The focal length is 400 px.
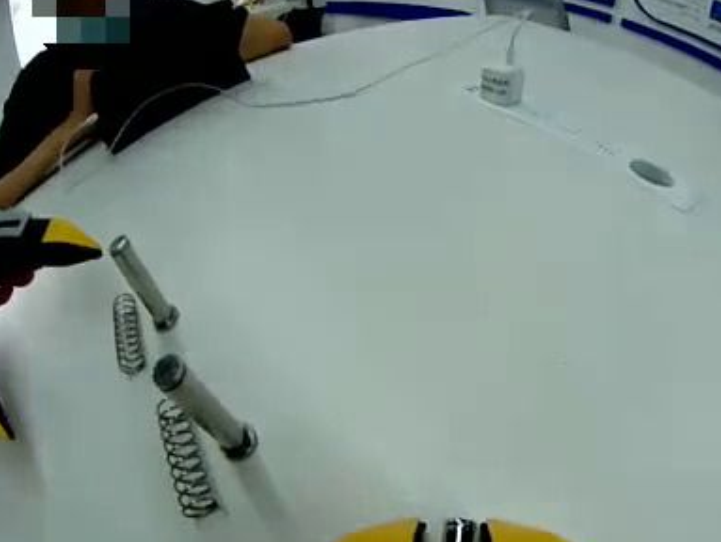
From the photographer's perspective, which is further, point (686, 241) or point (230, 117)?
point (230, 117)

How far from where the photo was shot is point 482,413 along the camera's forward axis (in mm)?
142

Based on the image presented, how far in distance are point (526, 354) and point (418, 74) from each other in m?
0.40

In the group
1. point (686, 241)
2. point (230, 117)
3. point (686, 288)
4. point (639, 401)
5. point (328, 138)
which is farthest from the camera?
point (230, 117)

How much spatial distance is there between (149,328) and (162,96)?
1.345 ft

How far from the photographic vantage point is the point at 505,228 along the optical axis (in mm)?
218

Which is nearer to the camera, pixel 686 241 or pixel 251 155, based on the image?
pixel 686 241

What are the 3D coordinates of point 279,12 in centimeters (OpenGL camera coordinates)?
(-50.1, 135.4, -173.9)

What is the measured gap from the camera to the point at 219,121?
417mm

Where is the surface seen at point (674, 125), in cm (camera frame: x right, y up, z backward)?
(35.3, 19.6, -34.2)

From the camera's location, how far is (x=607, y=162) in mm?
270

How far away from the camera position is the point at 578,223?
21.7 centimetres

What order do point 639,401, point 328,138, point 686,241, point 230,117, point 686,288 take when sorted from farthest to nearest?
point 230,117, point 328,138, point 686,241, point 686,288, point 639,401

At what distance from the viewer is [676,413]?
0.403 feet

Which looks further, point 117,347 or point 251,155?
point 251,155

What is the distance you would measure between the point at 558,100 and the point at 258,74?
426 millimetres

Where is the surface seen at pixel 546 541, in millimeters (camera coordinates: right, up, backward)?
(43, -66, -72)

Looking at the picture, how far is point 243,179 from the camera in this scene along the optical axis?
0.984 ft

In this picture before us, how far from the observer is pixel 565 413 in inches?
5.34

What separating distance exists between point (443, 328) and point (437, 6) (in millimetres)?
2998

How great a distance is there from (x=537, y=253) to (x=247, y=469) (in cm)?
18.0

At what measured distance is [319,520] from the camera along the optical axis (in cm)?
12.2

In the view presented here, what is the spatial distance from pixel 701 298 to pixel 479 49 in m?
0.53
